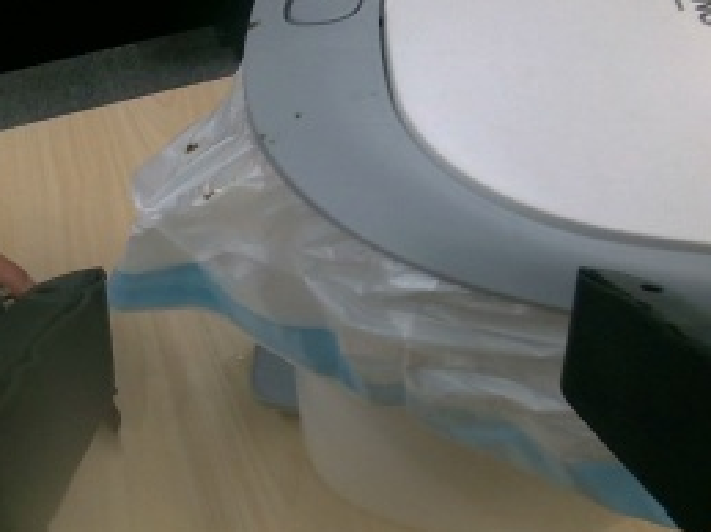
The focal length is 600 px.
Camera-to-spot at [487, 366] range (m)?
I'd estimate 0.134 m.
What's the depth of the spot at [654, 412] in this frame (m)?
Roughly 0.082 m from the viewpoint.
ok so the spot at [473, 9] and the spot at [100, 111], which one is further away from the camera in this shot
The spot at [100, 111], it's more distant.
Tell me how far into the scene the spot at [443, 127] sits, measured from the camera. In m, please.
Depth: 0.132 m.
